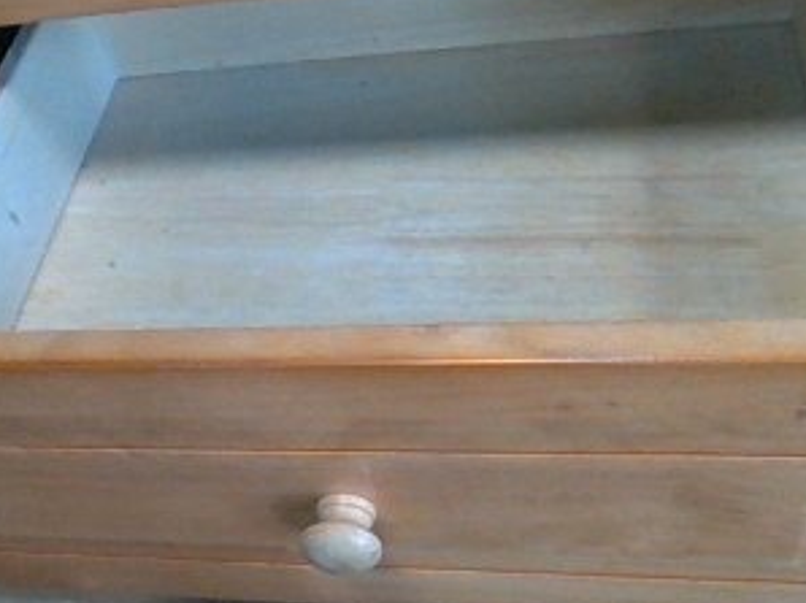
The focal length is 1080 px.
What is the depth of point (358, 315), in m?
0.434
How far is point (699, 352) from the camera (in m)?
0.257
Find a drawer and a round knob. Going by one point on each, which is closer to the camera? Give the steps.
Drawer: at (561, 274), depth ≈ 42.4 cm
Round knob: at (336, 544), depth ≈ 31.9 cm
Depths: 31.9 < 42.4
Closer: round knob
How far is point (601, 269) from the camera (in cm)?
42.1
